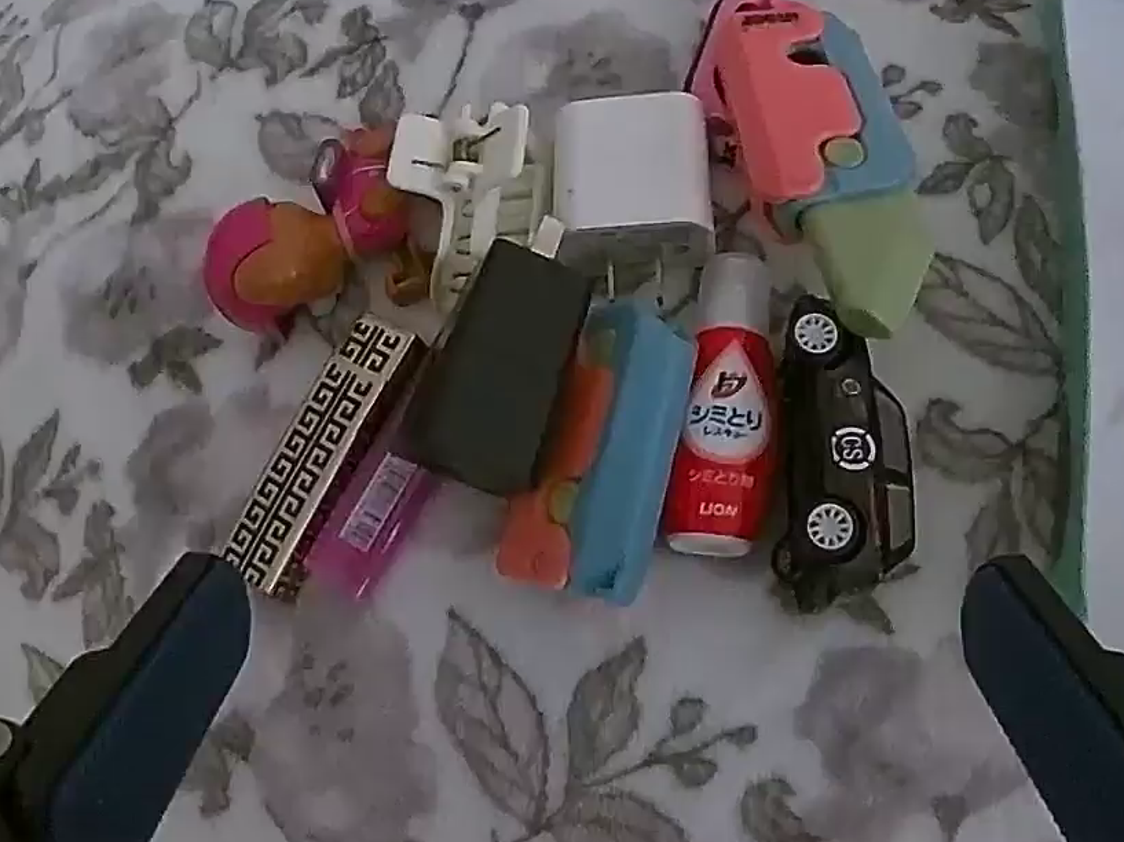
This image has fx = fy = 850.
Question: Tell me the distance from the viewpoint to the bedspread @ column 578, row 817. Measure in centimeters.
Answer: 17.2 cm

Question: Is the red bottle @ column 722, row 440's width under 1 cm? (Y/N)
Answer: N

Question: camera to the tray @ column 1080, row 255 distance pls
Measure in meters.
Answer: 0.185 m

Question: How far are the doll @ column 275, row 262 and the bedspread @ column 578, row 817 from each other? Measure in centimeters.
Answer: 15.7 cm

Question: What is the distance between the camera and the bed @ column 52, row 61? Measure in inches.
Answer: 12.4 in

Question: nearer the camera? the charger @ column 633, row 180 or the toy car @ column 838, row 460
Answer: The toy car

